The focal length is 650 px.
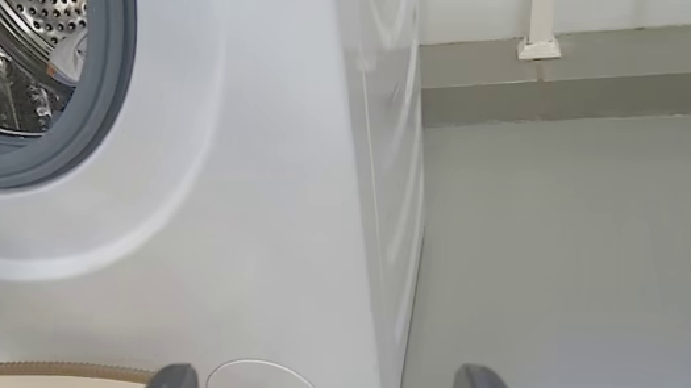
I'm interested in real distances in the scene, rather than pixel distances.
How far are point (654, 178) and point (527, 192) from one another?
0.181 meters

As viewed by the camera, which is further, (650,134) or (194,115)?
(650,134)

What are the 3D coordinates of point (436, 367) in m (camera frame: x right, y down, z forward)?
(0.096, 0.183, 0.670)

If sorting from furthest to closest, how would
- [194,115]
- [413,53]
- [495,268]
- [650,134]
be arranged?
[650,134]
[495,268]
[413,53]
[194,115]

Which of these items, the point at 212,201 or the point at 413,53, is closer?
the point at 212,201

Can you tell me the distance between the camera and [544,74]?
3.691 ft

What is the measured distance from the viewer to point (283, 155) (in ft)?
1.376

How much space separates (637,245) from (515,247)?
0.479 ft

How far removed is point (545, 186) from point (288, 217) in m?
0.626

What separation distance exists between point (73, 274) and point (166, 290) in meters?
0.080

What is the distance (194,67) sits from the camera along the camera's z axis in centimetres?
41.8

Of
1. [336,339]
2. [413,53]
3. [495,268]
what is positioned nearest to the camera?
[336,339]

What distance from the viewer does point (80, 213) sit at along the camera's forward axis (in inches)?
19.51

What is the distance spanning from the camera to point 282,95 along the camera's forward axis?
398 mm

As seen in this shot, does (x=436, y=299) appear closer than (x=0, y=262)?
No

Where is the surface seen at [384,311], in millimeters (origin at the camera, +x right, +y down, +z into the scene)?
(33, 97, 532)

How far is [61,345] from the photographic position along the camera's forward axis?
554mm

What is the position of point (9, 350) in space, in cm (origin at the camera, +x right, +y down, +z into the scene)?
(-31.3, 14.5, 57.1)

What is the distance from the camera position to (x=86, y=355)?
556 millimetres

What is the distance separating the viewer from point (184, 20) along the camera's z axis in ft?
1.326

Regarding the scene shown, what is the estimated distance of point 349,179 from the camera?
422 mm

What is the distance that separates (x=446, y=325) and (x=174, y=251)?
1.198ft

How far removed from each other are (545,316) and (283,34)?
493 mm
